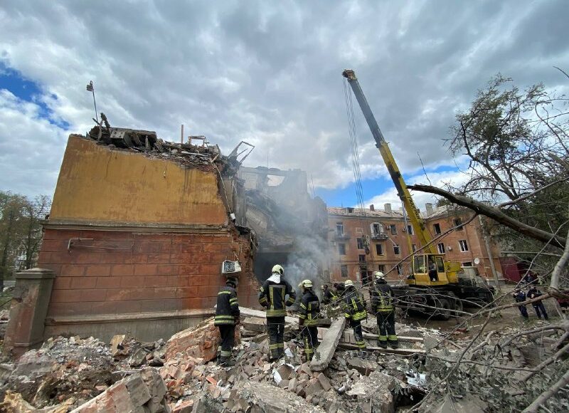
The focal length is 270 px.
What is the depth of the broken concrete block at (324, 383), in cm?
419.9
